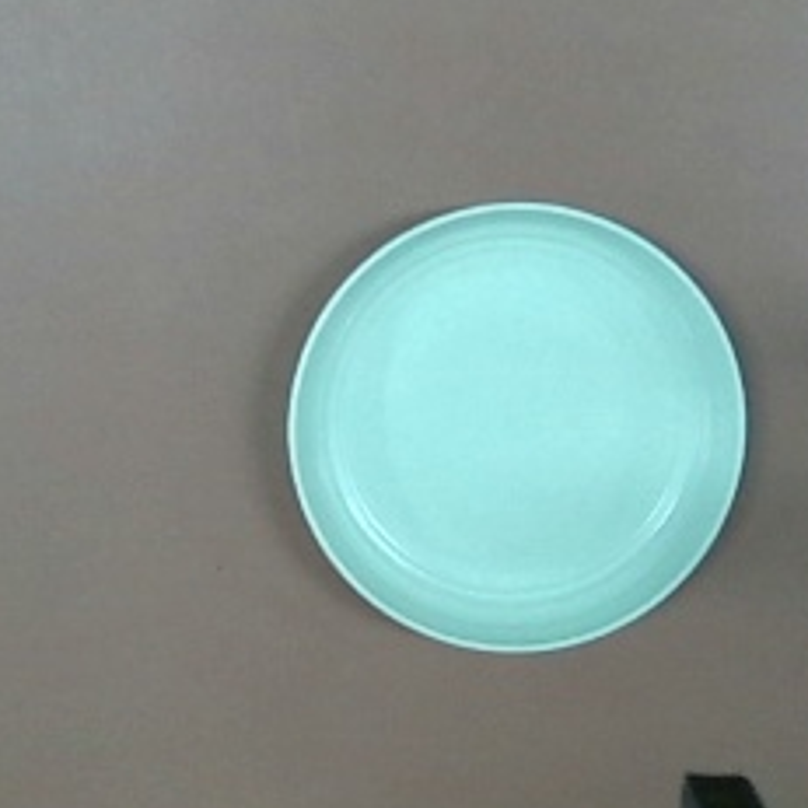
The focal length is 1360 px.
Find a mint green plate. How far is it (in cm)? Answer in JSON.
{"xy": [515, 417], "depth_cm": 61.2}
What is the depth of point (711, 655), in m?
0.629
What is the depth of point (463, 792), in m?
0.638
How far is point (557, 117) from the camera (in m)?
0.601
